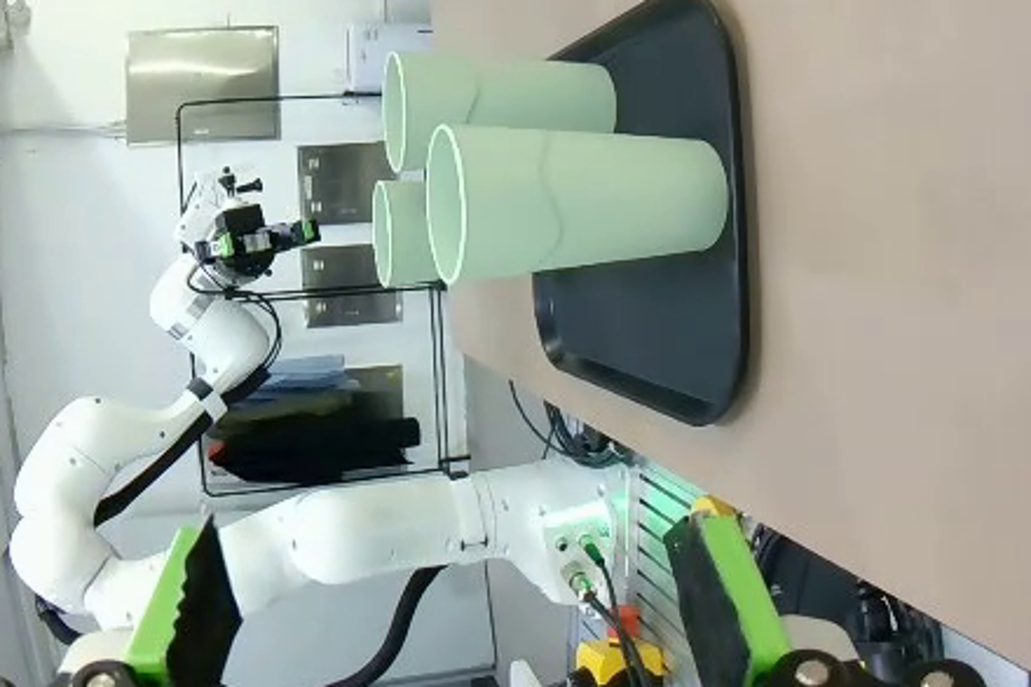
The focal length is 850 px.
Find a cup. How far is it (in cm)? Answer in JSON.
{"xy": [429, 90], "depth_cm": 55.2}
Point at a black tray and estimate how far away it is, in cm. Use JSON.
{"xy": [654, 331], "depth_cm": 56.5}
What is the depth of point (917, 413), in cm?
32.4
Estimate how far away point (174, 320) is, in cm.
110.3
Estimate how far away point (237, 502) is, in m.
4.241
